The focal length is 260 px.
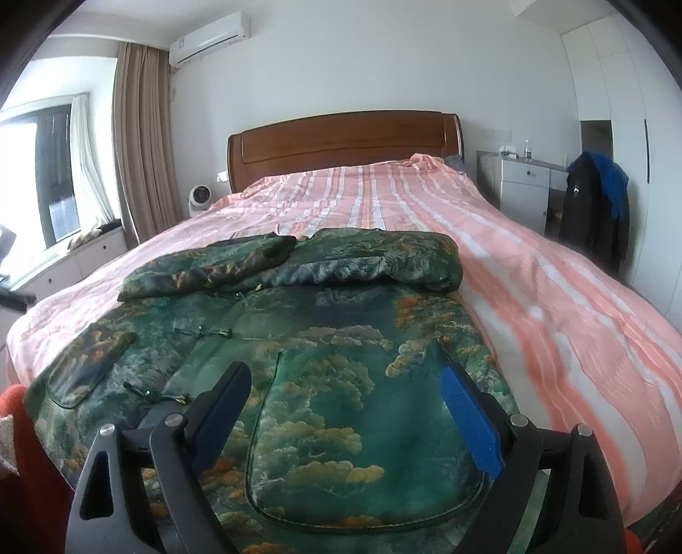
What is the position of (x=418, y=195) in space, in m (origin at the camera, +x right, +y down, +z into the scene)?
(0.367, -0.484, 1.204)

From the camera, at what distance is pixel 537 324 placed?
24.7cm

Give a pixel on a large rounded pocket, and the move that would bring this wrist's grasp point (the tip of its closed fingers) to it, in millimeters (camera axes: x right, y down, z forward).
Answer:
[362,447], offset (10, 54, 6)

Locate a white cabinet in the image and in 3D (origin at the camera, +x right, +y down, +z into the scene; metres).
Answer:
(524, 187), at (1.211, -0.712, 1.356)

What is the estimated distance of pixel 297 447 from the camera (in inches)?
5.33

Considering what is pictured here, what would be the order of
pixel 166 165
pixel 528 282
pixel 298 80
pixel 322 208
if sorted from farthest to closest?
1. pixel 166 165
2. pixel 298 80
3. pixel 322 208
4. pixel 528 282

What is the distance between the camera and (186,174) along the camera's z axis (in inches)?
80.39

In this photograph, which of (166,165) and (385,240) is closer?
(385,240)

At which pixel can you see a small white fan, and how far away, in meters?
[200, 197], 1.968 meters

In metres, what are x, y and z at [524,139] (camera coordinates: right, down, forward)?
(1.524, -1.303, 1.543)

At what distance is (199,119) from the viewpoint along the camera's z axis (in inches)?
70.18

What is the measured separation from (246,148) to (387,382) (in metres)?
2.20

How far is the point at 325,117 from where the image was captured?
5.429 ft

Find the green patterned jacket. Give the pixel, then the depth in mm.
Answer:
[323, 341], 221 mm

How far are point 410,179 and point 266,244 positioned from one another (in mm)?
1424

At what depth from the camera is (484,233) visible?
0.56 m

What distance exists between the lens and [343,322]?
252 millimetres

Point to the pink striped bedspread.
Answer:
[575, 323]

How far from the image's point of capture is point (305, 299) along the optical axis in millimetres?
301

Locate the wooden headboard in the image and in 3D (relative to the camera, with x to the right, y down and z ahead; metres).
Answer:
(341, 141), at (-0.023, -1.119, 1.701)

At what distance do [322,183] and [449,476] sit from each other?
1616 mm

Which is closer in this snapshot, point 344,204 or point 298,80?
point 344,204

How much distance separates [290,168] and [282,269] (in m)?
1.77
